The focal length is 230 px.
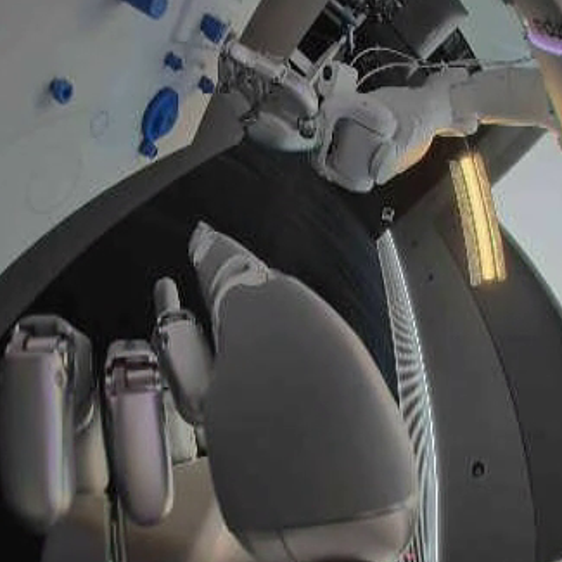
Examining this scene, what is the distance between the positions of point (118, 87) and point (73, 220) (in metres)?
0.147

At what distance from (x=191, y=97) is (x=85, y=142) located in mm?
195

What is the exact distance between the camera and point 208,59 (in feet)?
0.902

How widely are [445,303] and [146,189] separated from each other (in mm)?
2187

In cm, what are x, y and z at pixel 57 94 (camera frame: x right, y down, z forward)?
(-13.3, -10.4, 8.7)

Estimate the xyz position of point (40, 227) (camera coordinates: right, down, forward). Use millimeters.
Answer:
(-235, -54, 151)

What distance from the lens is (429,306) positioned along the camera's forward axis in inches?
73.97

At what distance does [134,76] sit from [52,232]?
0.167 metres

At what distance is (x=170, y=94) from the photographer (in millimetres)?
239

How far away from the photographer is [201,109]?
14.47 inches

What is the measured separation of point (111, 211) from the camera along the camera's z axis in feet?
0.969

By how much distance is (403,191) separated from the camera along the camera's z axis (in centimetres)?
273.4

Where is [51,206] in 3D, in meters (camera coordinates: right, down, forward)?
(-0.222, -0.070, 0.154)

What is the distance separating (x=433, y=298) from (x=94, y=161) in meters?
2.333

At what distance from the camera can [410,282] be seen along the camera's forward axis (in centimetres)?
221.2

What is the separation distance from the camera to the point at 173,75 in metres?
0.233

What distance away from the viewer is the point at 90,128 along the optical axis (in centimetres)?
15.9
